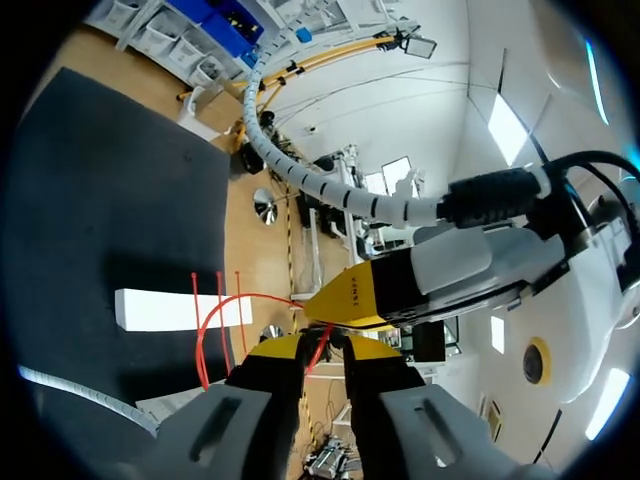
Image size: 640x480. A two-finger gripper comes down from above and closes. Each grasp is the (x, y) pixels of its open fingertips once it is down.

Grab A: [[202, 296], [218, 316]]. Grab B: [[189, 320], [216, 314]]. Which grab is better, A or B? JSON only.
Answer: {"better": "A", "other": "slips"}

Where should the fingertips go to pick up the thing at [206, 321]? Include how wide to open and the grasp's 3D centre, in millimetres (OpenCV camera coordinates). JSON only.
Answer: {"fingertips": [[200, 300], [218, 314]], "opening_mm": 45, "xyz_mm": [-198, 108, 311]}

